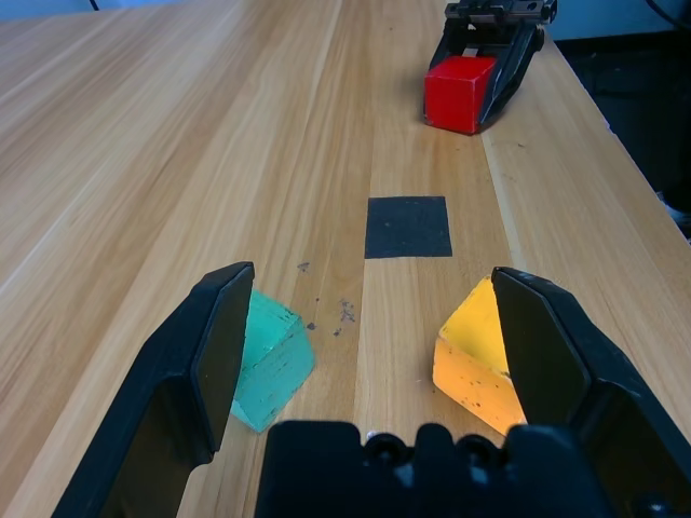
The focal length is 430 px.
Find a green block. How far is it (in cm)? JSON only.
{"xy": [269, 363], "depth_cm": 16.4}
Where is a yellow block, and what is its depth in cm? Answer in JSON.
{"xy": [475, 363], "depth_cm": 14.8}
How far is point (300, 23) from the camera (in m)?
0.55
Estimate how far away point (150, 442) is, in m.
0.07
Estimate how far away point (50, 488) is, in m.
0.17
